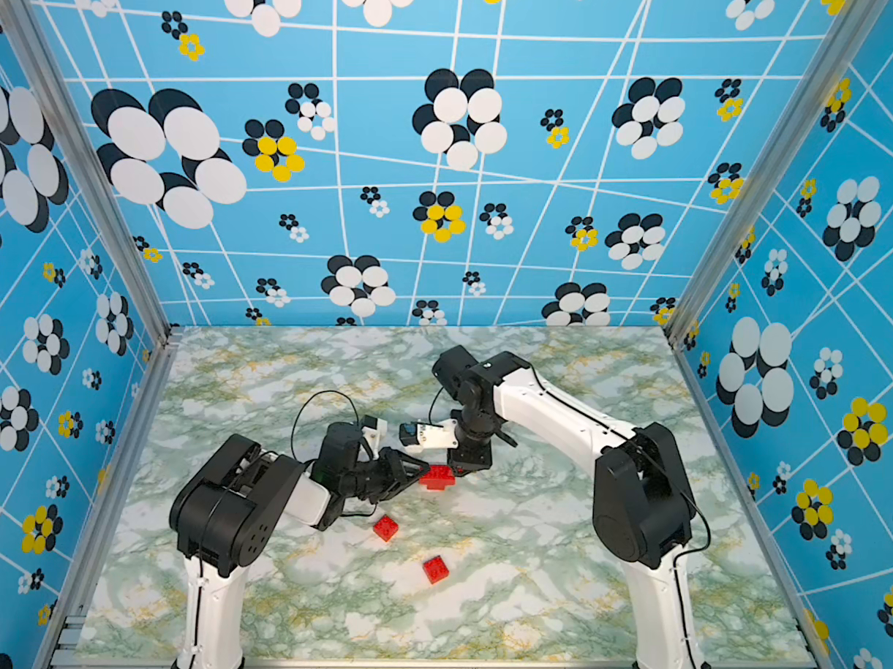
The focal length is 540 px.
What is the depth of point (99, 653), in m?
0.808
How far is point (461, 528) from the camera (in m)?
0.933
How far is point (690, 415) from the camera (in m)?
1.081
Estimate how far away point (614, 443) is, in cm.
56.7
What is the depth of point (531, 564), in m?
0.894
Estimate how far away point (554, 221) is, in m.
1.060
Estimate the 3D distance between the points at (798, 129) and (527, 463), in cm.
70.7
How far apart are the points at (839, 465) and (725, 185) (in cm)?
51.9
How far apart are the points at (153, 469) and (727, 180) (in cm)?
118.2
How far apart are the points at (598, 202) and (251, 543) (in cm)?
88.0
